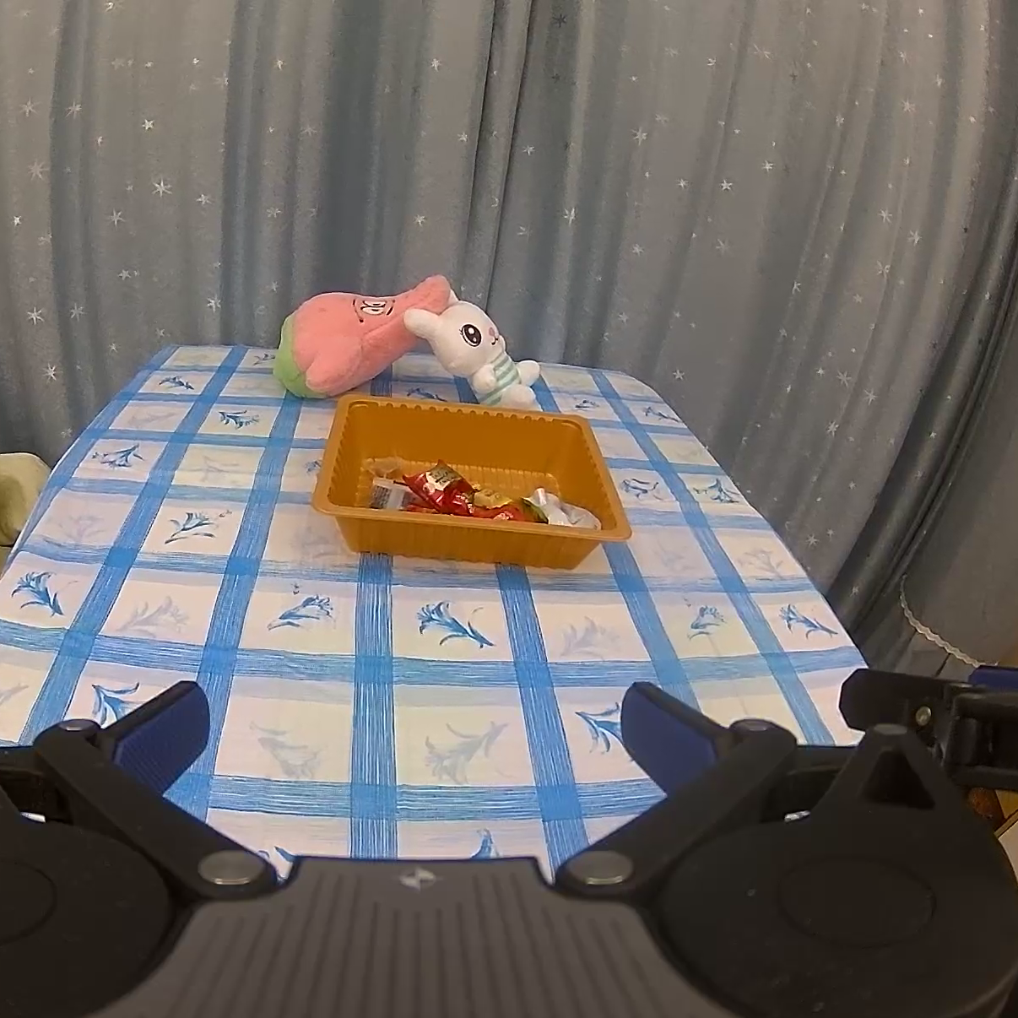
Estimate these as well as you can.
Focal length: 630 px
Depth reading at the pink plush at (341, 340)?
29.2 inches

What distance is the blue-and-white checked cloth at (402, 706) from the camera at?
16.8 inches

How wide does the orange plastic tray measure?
10.7 inches

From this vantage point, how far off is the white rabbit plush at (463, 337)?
29.1 inches

